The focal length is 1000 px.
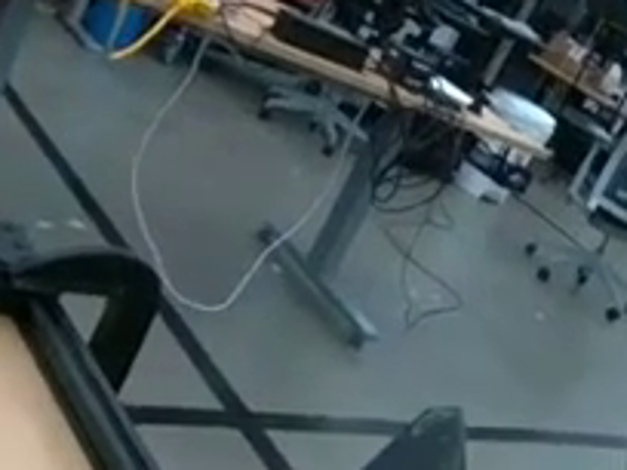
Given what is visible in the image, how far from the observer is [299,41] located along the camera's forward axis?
265.9cm

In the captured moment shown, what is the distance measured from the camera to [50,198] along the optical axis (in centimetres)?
321.6

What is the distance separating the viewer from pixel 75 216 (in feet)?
10.30

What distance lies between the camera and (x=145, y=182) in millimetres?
3714

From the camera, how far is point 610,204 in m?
4.64

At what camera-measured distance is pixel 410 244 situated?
4.43 m

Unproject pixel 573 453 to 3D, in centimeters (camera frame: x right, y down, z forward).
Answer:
(84.5, 70.8, 309.9)

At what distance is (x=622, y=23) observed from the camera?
5.13 m

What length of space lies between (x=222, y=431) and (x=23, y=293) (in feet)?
5.91

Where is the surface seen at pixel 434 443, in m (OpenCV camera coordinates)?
(0.012, 0.020, 0.092)

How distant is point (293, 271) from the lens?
340.7 centimetres

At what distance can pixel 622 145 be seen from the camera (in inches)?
182.19

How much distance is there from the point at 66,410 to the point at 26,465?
55 mm

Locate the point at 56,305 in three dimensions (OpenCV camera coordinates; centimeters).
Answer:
(-15.1, 4.3, 61.8)
